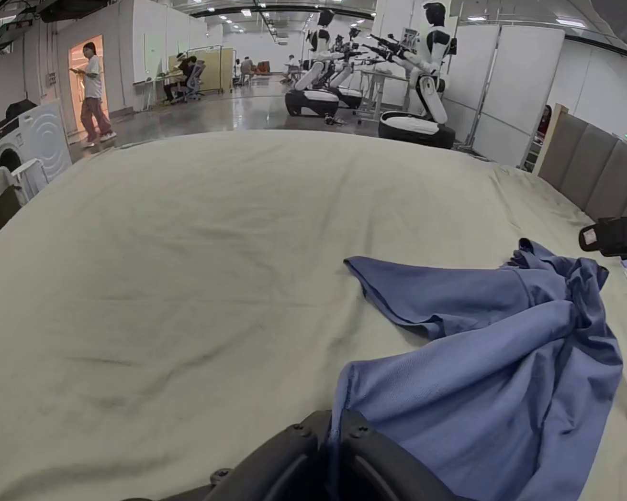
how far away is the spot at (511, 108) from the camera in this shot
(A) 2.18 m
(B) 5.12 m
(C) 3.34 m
A
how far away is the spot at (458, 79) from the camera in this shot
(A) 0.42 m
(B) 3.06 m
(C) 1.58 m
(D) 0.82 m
B
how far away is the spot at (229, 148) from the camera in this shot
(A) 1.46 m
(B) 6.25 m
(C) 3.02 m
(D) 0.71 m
D
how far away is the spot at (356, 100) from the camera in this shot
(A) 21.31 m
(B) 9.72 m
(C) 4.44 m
C
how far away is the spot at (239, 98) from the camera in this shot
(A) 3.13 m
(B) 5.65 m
B
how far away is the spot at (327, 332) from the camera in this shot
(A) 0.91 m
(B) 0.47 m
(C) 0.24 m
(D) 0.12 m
C
